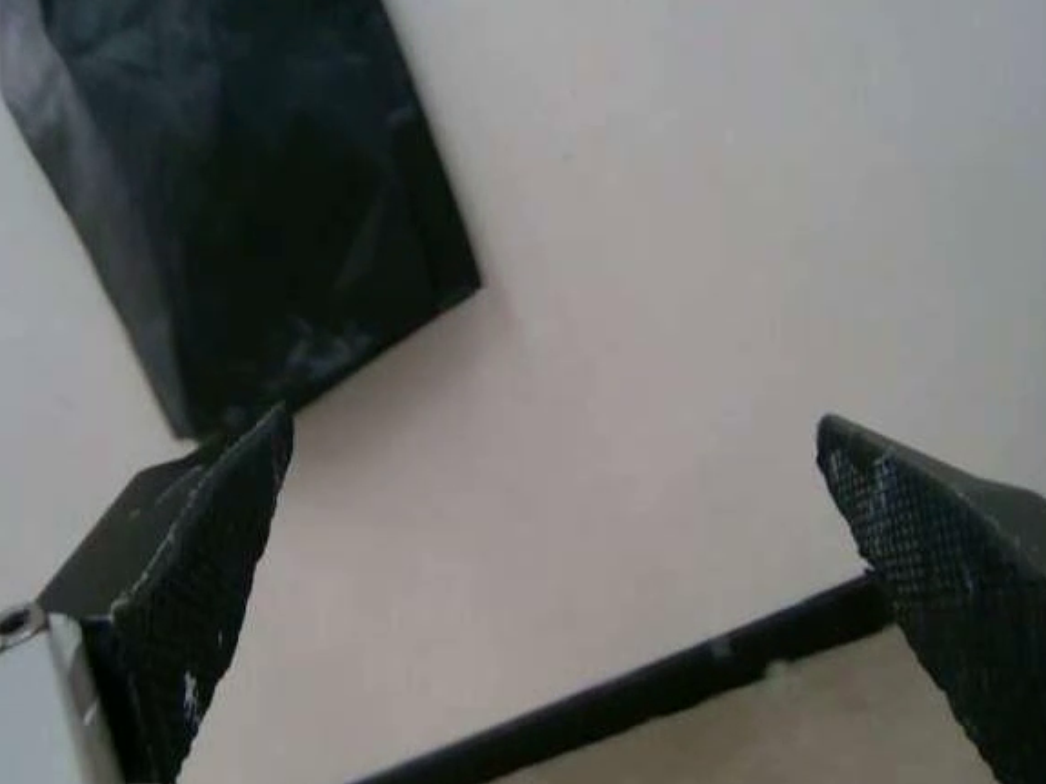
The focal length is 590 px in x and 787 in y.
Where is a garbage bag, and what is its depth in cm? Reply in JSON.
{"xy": [224, 128], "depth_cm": 41.0}
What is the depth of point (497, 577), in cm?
57.3
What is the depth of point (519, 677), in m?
0.61
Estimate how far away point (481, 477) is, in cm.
54.0
